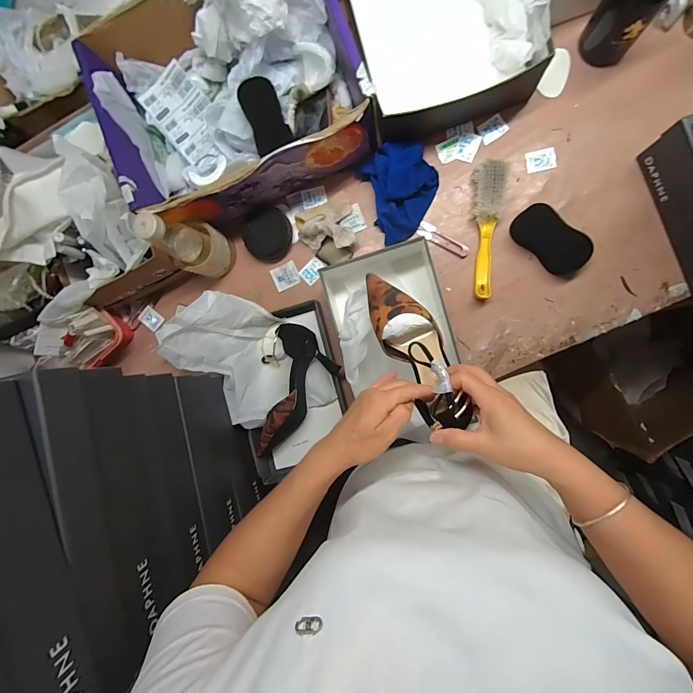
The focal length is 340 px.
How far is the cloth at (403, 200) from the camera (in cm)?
58.6
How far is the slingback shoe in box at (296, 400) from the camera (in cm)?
60.5
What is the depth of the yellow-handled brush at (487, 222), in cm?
57.4
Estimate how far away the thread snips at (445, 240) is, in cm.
60.0
